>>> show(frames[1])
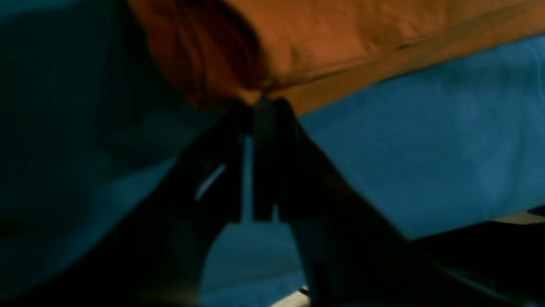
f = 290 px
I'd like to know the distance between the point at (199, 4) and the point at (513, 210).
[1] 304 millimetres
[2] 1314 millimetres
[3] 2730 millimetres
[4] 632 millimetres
[1]
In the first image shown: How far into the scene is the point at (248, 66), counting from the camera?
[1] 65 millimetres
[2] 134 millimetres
[2]
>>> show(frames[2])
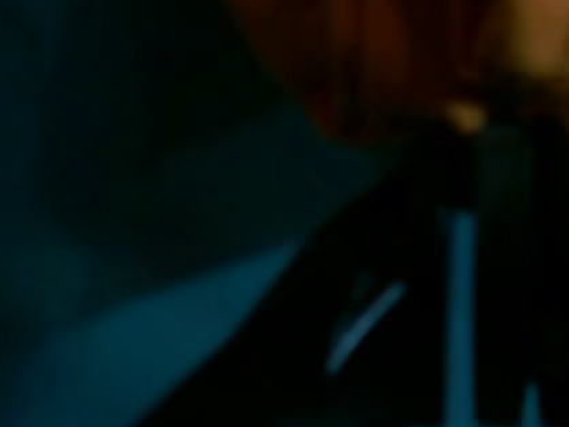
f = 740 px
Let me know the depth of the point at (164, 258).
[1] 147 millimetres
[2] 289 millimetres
[1]
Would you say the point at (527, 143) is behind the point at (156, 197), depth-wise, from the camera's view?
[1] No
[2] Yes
[1]
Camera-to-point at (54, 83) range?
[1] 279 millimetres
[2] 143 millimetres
[2]
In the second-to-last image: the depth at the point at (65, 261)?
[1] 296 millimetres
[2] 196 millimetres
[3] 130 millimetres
[3]
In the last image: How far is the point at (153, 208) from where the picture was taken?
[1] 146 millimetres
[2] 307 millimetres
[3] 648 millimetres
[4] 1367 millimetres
[1]
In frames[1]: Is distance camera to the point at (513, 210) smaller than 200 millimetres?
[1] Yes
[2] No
[2]
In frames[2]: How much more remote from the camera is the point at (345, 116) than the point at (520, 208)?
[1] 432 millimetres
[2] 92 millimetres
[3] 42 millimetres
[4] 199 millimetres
[3]
